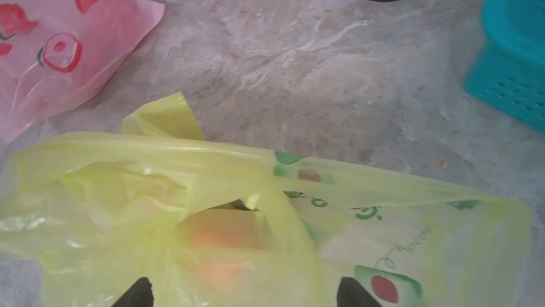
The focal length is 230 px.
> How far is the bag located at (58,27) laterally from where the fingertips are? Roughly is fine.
Left 25 centimetres
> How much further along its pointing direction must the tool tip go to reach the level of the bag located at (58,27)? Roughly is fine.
28 centimetres
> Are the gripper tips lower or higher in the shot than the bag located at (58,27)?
Lower
